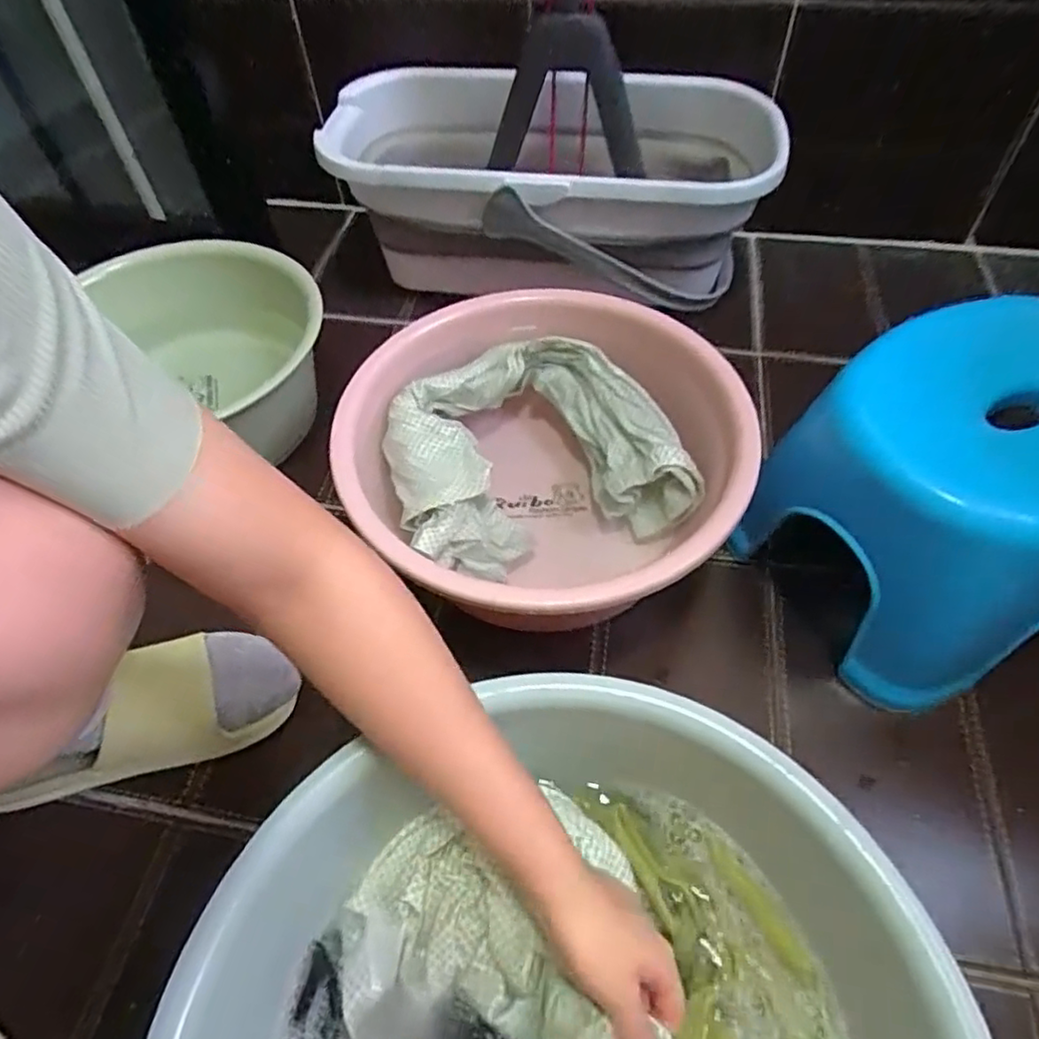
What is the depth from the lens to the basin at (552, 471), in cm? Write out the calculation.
Edges: (330, 460), (762, 460)
Physical size across the line of sight ≈ 39.0 cm
Apparent size = 762 − 330 = 432 px
Focal length ≈ 650 px
Depth = focal length × physical size ÷ apparent size = 650 × 39.0 ÷ 432 = 58.7 cm
